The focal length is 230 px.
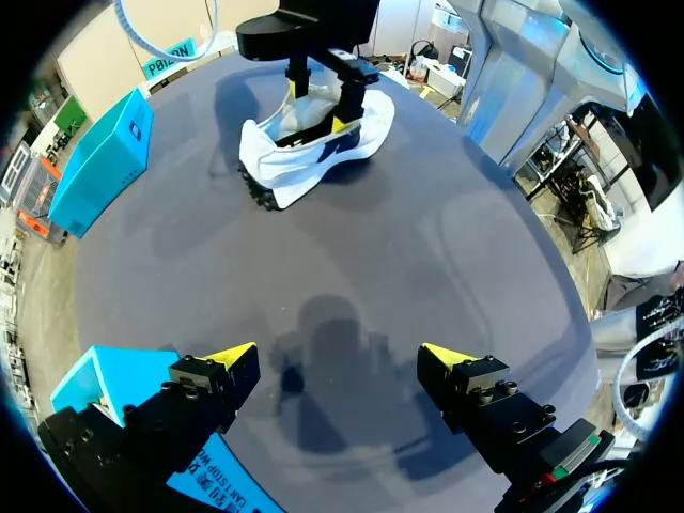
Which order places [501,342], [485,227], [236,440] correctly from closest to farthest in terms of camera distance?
[236,440] < [501,342] < [485,227]

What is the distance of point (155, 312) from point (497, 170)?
0.645 meters

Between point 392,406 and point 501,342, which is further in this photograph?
point 501,342

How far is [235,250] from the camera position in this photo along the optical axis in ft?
0.911

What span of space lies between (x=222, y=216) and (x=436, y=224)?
12.12 inches

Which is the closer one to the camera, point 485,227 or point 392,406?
point 392,406

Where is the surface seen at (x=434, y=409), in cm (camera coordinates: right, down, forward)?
(11.6, 18.2, 21.6)

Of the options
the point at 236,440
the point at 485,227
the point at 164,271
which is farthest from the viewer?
the point at 485,227

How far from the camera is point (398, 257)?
27.9cm

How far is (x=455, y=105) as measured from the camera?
5.396ft

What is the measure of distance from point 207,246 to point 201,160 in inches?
7.52

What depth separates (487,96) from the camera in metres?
0.432

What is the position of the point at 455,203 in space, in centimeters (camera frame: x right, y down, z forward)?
(17.9, -9.0, 30.9)

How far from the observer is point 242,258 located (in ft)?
0.901

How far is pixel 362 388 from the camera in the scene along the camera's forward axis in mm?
227

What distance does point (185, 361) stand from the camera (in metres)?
0.067

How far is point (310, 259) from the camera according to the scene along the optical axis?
27.6cm

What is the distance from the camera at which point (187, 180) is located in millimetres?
320

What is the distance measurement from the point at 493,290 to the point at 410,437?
0.227 meters

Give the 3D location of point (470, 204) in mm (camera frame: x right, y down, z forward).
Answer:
(209, -91, 310)

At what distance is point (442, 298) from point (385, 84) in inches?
20.11

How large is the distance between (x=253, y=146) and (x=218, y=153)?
0.189 meters

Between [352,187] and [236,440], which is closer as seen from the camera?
[236,440]
